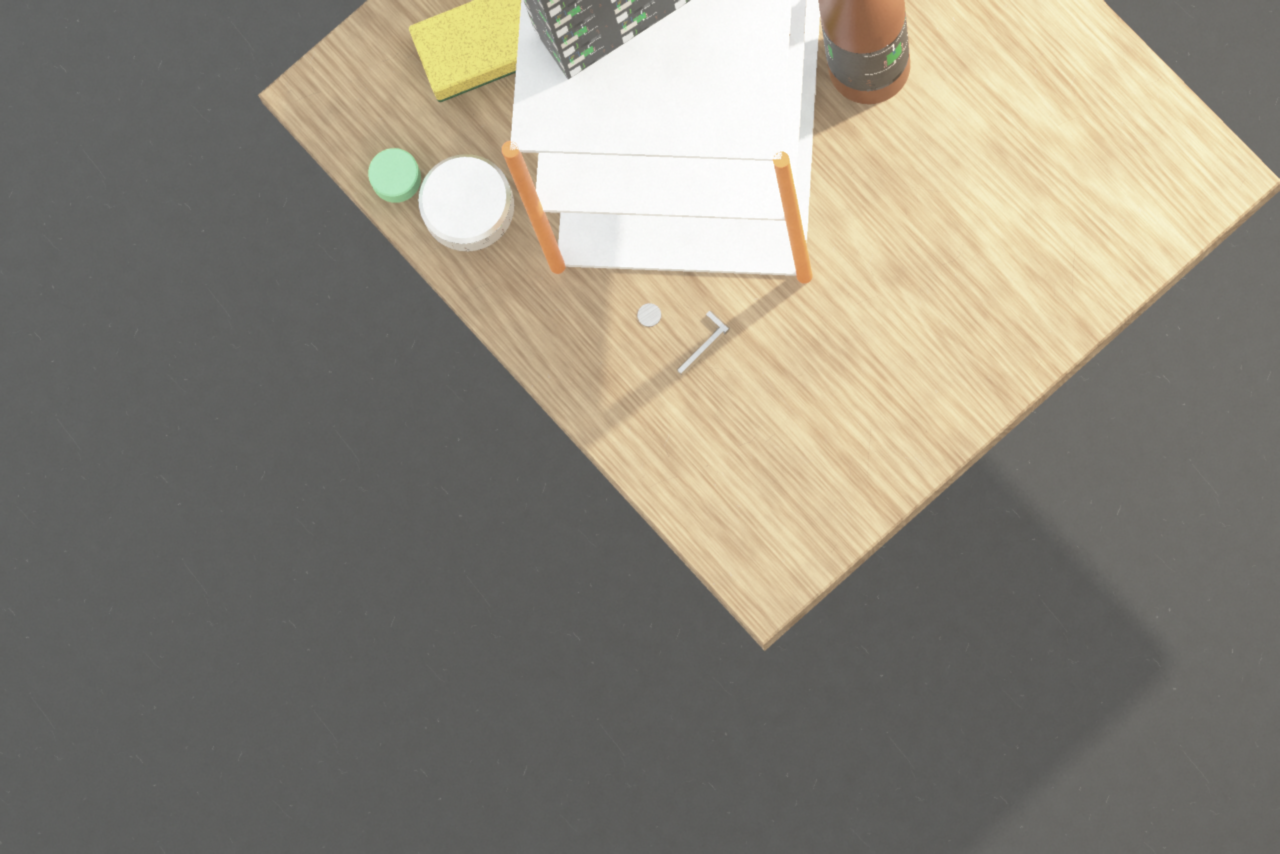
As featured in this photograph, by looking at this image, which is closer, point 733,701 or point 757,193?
point 757,193

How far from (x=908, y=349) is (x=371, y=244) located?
1008mm

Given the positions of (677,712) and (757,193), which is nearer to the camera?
(757,193)

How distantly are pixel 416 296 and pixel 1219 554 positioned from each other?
915 millimetres

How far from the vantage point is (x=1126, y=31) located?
4.035 metres

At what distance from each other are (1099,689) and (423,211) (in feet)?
3.408

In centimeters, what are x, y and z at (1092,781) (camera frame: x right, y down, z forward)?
(47.6, 37.3, 462.0)

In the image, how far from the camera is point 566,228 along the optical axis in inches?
158.74

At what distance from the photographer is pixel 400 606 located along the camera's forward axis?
4.730 meters

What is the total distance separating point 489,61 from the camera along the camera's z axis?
4.047m

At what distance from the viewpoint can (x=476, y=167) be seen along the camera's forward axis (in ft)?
13.202

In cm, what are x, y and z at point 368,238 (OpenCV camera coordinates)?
(-29.8, -20.7, 482.9)

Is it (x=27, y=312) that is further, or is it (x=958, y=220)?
(x=27, y=312)

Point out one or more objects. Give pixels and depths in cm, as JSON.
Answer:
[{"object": "cylinder", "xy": [394, 175], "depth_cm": 404.1}, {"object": "coin", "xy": [649, 315], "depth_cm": 401.1}]

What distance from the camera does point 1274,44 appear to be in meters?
4.787

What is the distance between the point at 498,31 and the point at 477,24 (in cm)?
2.1

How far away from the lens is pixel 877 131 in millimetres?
4034

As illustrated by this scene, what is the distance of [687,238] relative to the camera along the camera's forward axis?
401.9cm
